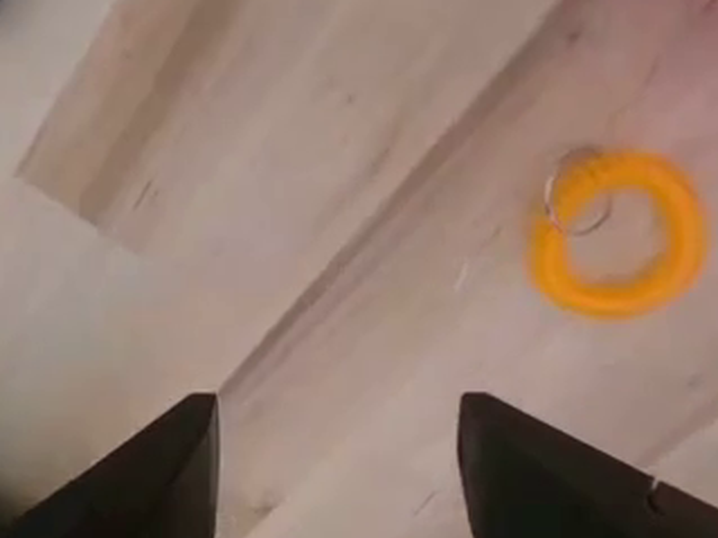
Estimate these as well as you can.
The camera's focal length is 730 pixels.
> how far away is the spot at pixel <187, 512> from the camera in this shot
about 8.1 cm
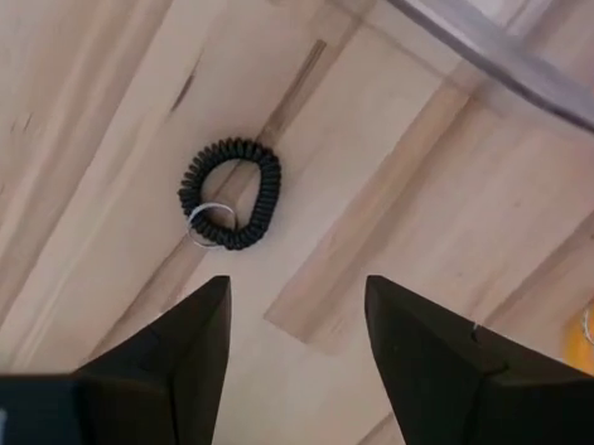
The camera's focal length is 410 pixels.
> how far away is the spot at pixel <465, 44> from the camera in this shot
about 17.7 cm
